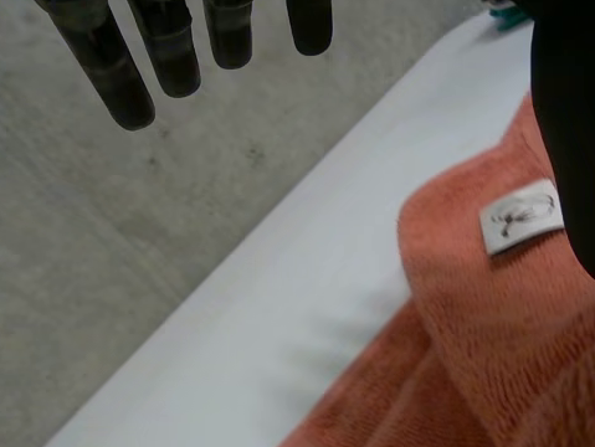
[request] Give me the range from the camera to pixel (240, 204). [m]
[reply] 0.668 m.
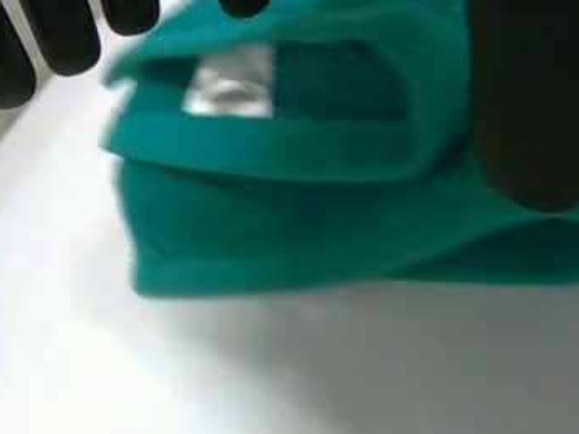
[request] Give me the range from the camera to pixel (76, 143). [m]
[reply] 0.459 m.
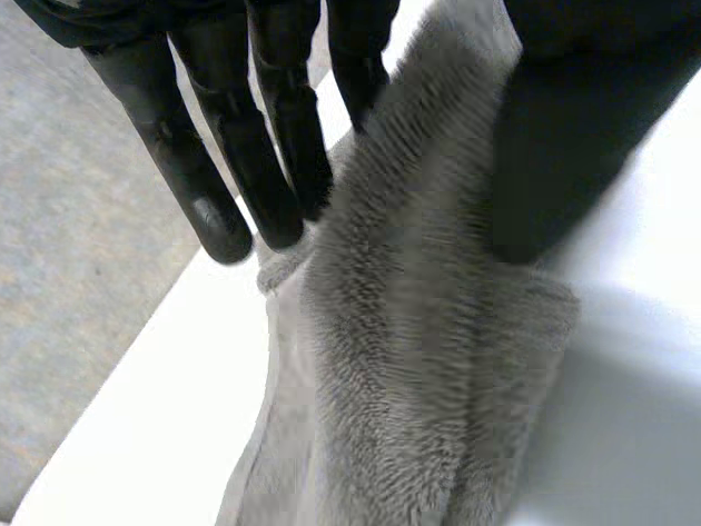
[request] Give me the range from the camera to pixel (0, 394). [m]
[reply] 0.596 m.
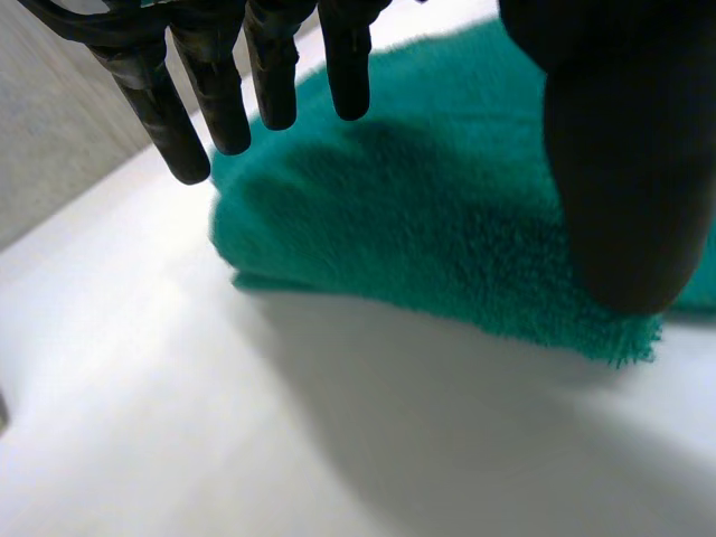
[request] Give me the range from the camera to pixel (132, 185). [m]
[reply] 0.473 m.
